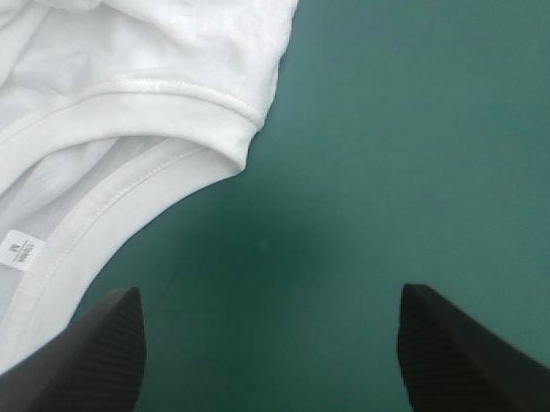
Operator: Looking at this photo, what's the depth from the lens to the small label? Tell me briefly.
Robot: 223mm from the camera.
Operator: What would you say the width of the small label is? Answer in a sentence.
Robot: That'd be about 15mm.
